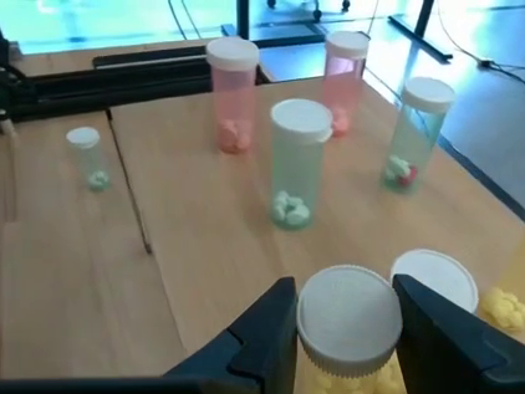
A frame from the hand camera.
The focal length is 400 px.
Please work out how wide the pink medicine bottle seen at (233,54) is. Report lengths in centimetres. Answer: 2.3 centimetres
The white cap seen at (348,322) or the pink medicine bottle seen at (233,54): which one is nearer the camera? Answer: the white cap
How far does the pink medicine bottle seen at (233,54) extend at its longest (centimetres)? Answer: 6.5 centimetres
